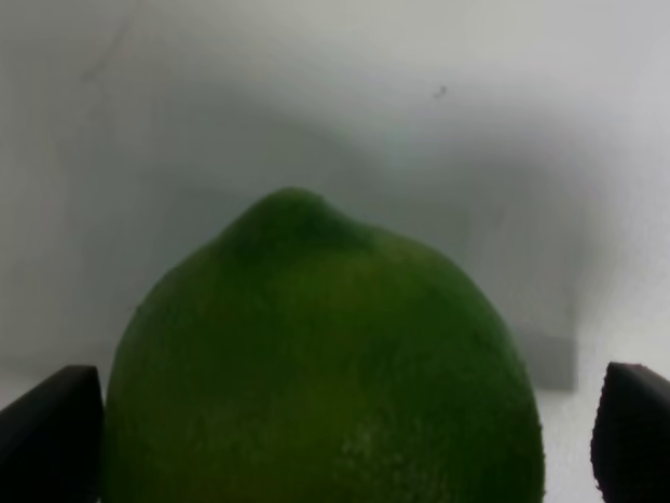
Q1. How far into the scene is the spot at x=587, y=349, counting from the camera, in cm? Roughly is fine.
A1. roughly 14 cm

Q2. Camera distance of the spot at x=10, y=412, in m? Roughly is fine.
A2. roughly 0.10 m

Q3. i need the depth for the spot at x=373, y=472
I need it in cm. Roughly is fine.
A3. roughly 8 cm

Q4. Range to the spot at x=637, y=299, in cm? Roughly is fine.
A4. roughly 13 cm

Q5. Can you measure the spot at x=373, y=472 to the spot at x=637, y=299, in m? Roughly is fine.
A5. roughly 0.08 m

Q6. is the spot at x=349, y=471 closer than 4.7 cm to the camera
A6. no

